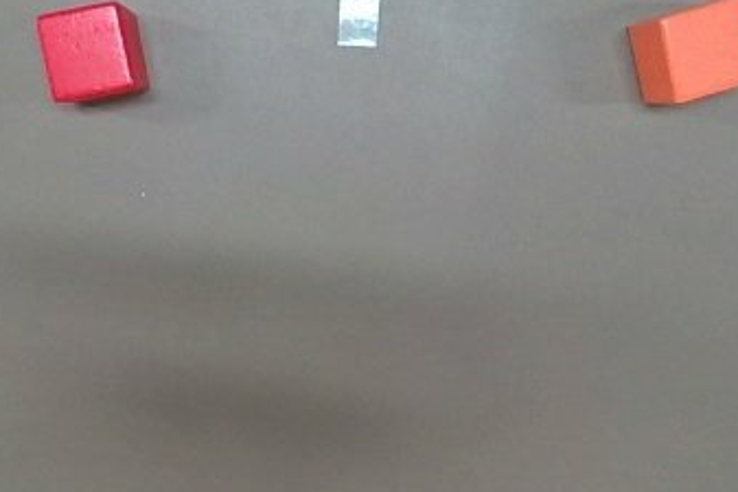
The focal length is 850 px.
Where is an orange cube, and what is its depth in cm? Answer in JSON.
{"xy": [695, 47], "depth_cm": 47.9}
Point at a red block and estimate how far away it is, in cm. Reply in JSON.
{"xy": [95, 51], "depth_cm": 48.9}
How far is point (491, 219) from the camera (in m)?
0.545
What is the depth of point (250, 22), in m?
0.524
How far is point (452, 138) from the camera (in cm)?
53.5
